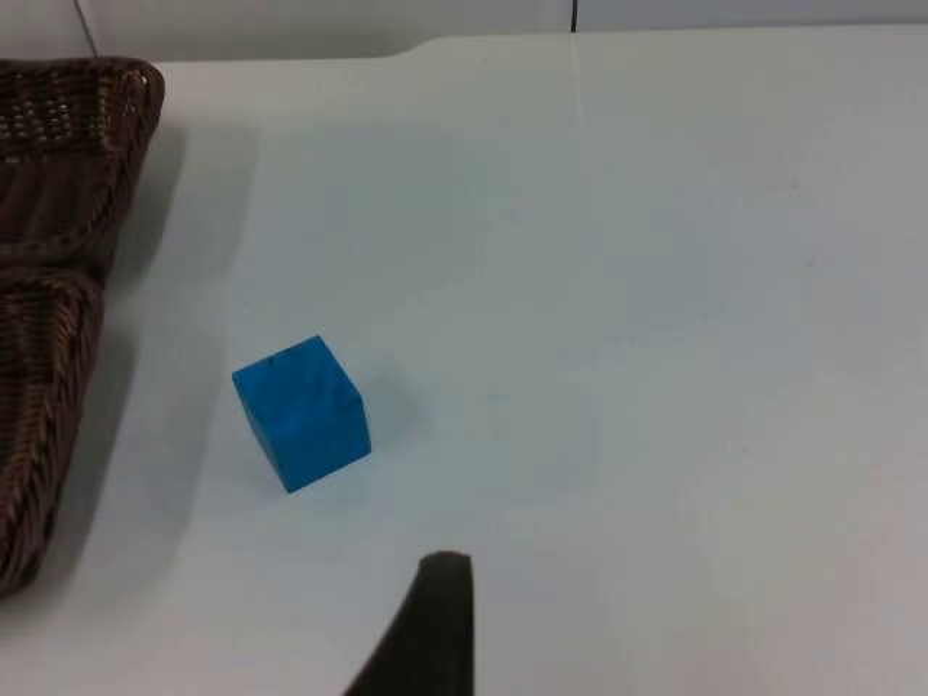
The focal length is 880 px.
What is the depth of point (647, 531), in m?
0.432
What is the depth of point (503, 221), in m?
0.580
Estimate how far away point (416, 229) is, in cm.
57.7
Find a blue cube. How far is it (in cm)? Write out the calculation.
Position in the image: (305, 406)
Opposite edges: (277, 354), (335, 469)
Span in the image = sqrt((335 - 277)**2 + (469 - 354)**2) = 129 px
Real span ~ 6.6 cm
Depth = focal length * real span / span in the image = 880 * 6.6 / 129 = 45.0 cm
